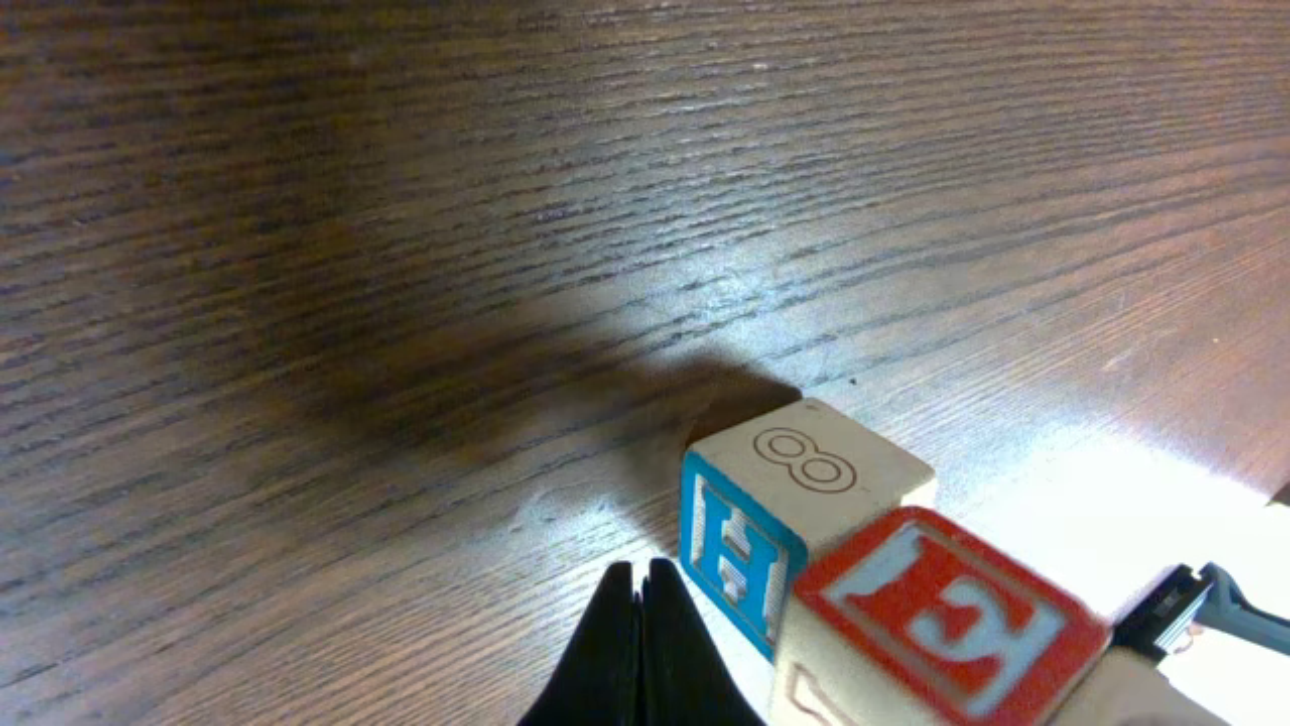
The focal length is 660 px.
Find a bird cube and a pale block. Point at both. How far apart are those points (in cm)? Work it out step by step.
Bird cube: pixel (791, 476), depth ≈ 10.8 cm
Pale block: pixel (1125, 696), depth ≈ 7.8 cm
Gap in the image plane ≈ 4.0 cm
Depth gap = 10.8 - 7.8 = 3.0 cm
Straight-line distance = √(gap in the image plane² + depth gap²) = √(4.0² + 3.0²) = 5.0 cm
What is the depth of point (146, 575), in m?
0.07
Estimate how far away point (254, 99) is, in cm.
6.3
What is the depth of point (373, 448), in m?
0.09
